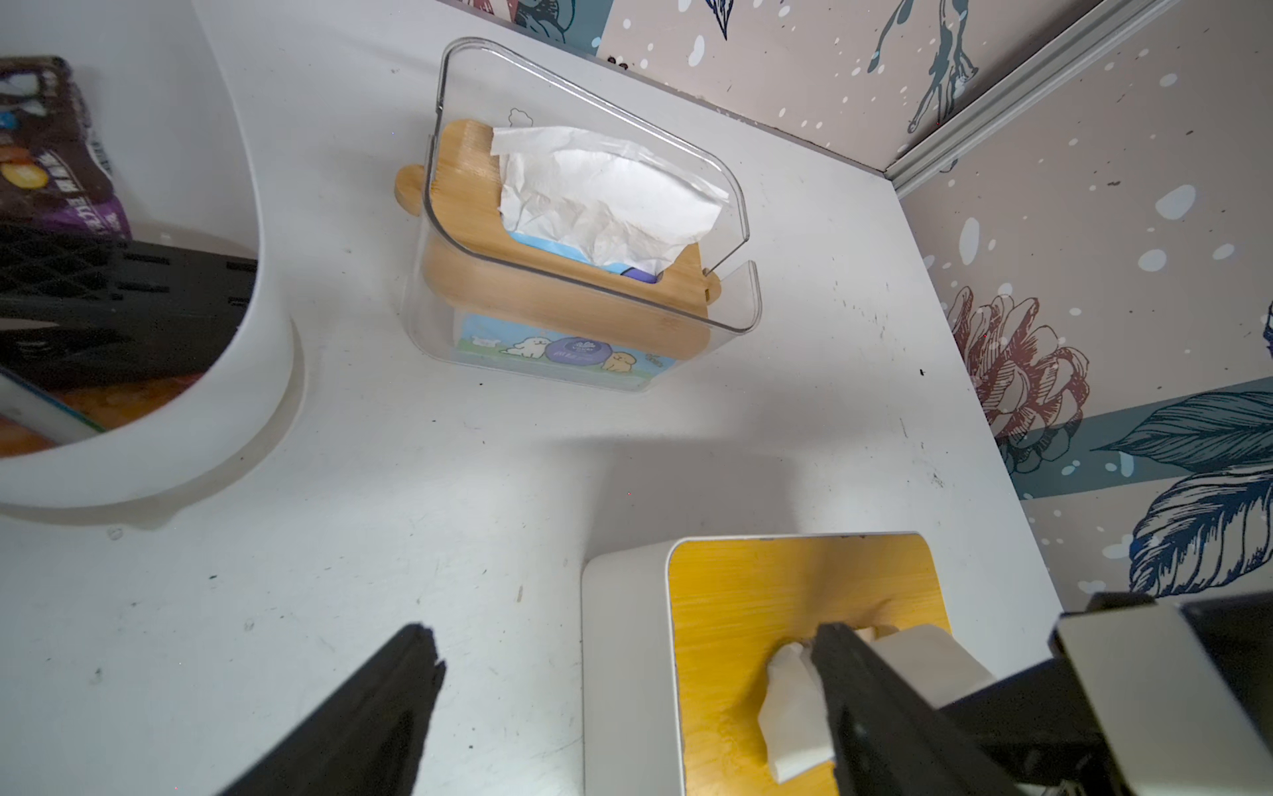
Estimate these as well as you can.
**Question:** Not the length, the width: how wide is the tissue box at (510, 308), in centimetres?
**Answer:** 18.4 centimetres.

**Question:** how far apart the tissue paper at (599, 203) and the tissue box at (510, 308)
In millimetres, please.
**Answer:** 68 millimetres.

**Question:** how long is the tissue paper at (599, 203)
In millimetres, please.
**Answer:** 117 millimetres.

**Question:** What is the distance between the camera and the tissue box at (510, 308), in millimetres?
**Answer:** 217 millimetres.

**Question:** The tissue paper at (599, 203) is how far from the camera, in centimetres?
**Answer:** 23.0 centimetres.

